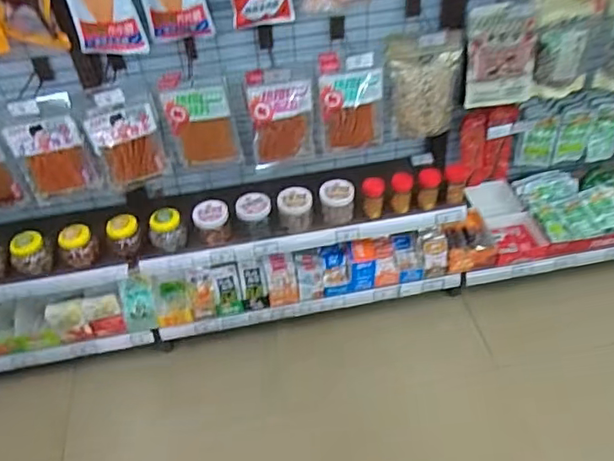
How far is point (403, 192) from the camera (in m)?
1.405
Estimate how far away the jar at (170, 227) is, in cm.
137.3
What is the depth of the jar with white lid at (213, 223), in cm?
140.5
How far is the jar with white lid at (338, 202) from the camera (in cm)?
144.5
